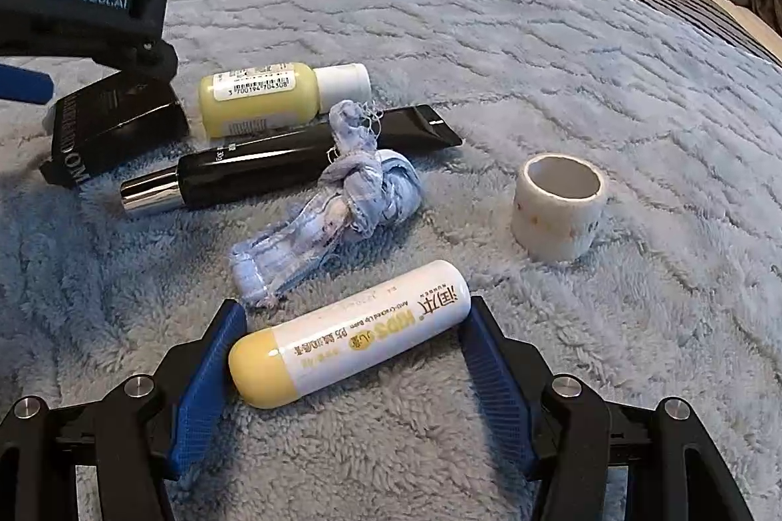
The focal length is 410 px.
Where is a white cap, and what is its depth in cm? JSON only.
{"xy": [342, 87], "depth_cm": 18.5}
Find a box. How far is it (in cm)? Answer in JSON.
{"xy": [111, 131], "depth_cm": 16.4}
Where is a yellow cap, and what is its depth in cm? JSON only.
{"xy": [261, 370], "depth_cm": 9.3}
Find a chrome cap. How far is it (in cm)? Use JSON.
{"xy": [153, 192], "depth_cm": 15.3}
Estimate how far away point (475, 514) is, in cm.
7.6
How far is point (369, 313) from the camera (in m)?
0.100
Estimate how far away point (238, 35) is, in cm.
27.9
